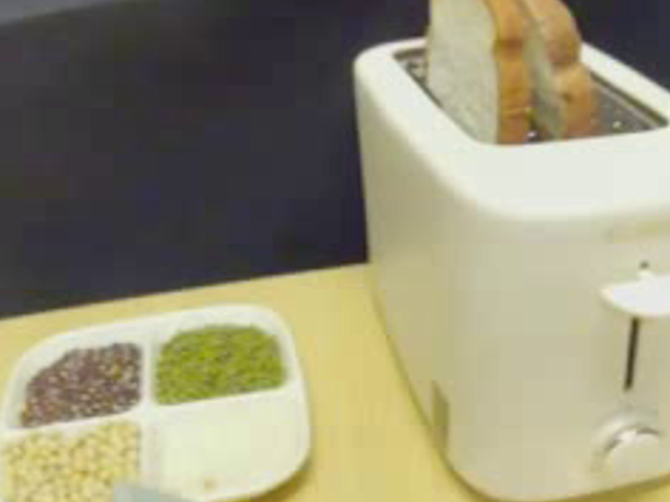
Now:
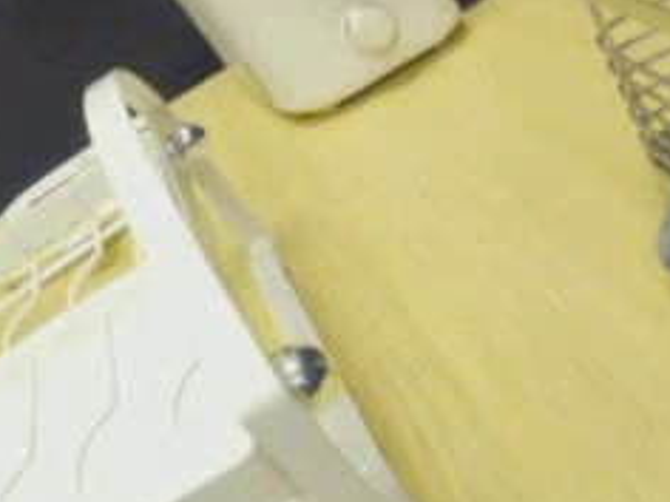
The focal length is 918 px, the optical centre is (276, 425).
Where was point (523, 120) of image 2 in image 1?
out of view
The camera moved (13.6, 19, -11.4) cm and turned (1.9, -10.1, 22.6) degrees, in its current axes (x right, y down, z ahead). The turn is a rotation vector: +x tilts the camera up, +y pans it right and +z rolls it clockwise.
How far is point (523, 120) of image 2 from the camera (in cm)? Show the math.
Same point in image 1: out of view, so can't triangulate
Estimated depth ~ 39.2 cm
